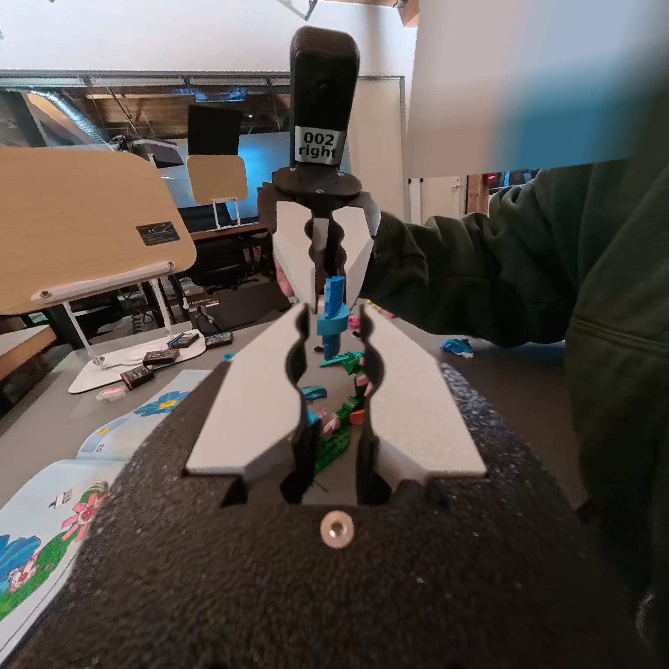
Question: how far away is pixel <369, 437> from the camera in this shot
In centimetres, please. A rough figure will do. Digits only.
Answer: 7

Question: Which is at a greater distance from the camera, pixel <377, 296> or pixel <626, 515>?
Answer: pixel <377, 296>

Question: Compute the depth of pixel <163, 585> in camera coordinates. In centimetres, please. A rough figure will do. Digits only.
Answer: 4

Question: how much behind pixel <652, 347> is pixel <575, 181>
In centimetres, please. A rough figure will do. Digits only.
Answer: 10

